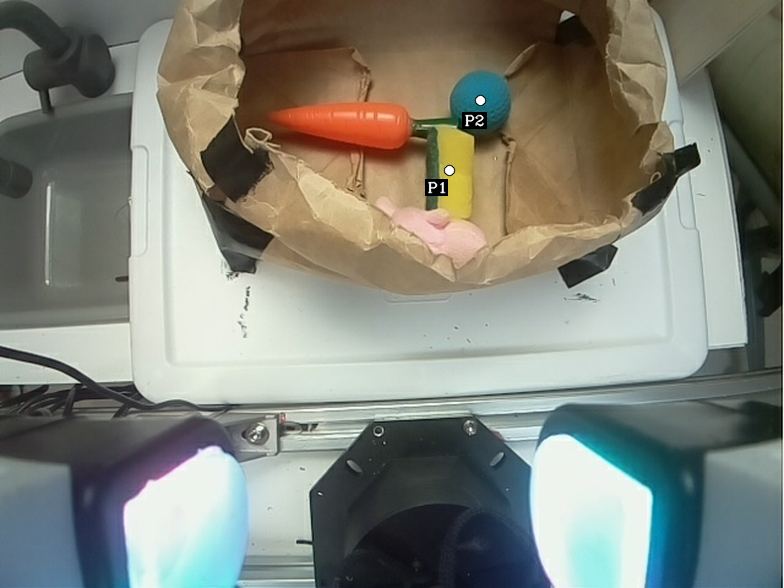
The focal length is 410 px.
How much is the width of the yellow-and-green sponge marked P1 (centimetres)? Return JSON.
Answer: {"estimate_cm": 3.0}
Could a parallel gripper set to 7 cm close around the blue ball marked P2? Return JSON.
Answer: {"estimate": true}
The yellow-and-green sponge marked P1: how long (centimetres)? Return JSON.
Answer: {"estimate_cm": 5.5}
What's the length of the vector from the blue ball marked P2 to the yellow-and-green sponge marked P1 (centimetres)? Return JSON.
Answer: {"estimate_cm": 5.2}
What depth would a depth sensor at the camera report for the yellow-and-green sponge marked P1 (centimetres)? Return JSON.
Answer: {"estimate_cm": 25.6}
